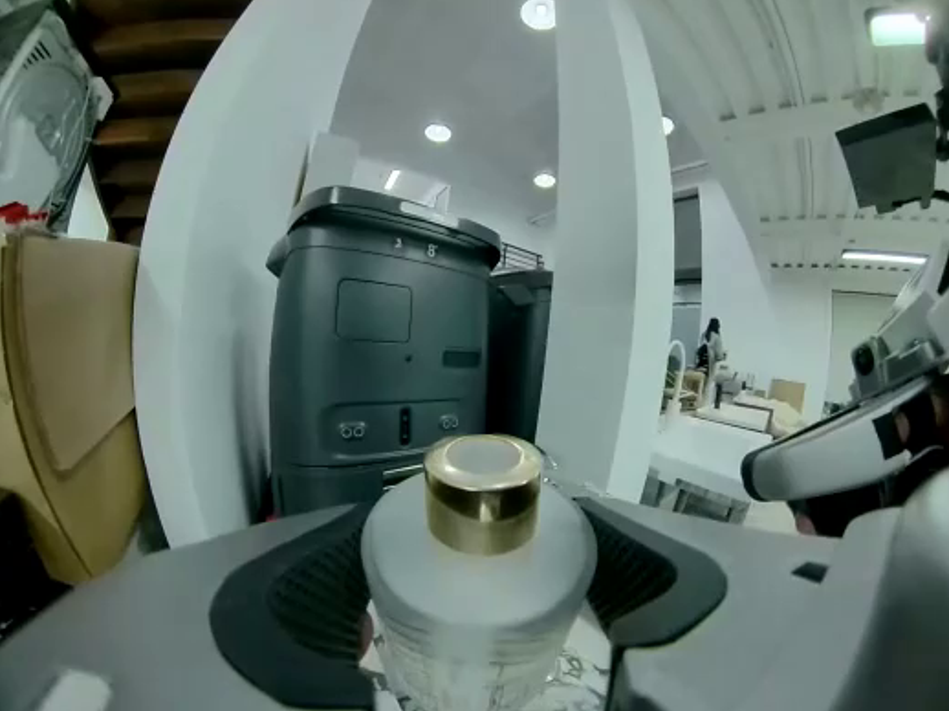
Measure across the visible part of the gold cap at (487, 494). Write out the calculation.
Real size ≈ 3.2 cm
Endpoints: (425, 494), (537, 494)
Size in the image = 537 − 425 = 112 px
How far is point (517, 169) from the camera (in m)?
5.382
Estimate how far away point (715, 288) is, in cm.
401.7
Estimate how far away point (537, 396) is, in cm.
98.1
